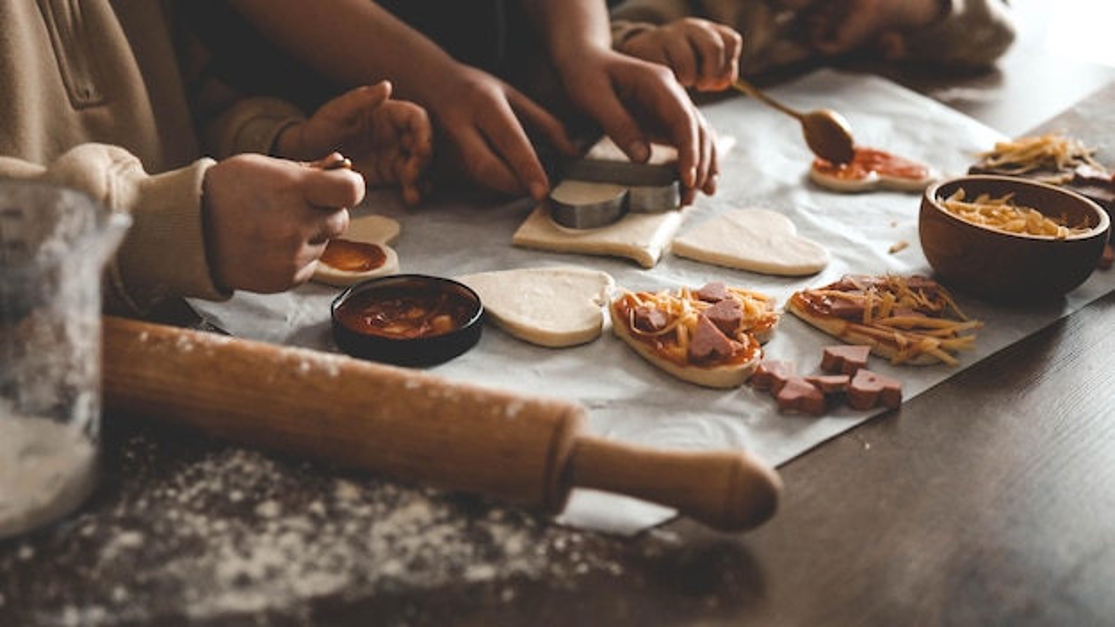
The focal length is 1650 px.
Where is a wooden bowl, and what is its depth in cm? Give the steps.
Pixel: (1007, 248)
Edge pixels: (918, 232), (1103, 248)
Size in pixels = √((1103 - 918)² + (248 - 232)²) = 186 px
Real size ≈ 11.1 cm
Distance = focal length · real size / size in pixels = 1650 · 11.1 / 186 = 98.5 cm
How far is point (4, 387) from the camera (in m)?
0.764
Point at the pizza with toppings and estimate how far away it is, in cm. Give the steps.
Pixel: (889, 317)
Edge pixels: (789, 298), (975, 333)
Size in pixels = √((975 - 789)² + (333 - 298)²) = 189 px
Real size ≈ 11.1 cm
Distance = focal length · real size / size in pixels = 1650 · 11.1 / 189 = 96.9 cm
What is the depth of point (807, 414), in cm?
88.6
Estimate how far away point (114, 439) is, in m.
0.826
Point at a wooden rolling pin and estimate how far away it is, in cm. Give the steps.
Pixel: (414, 424)
Edge pixels: (104, 360), (777, 499)
Size in pixels = √((777 - 104)² + (499 - 360)²) = 687 px
Real size ≈ 32.9 cm
Distance = focal length · real size / size in pixels = 1650 · 32.9 / 687 = 79.0 cm
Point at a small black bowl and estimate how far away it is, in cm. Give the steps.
Pixel: (406, 319)
Edge pixels: (333, 321), (481, 317)
Size in pixels = √((481 - 333)² + (321 - 317)²) = 148 px
Real size ≈ 8.4 cm
Distance = focal length · real size / size in pixels = 1650 · 8.4 / 148 = 93.6 cm
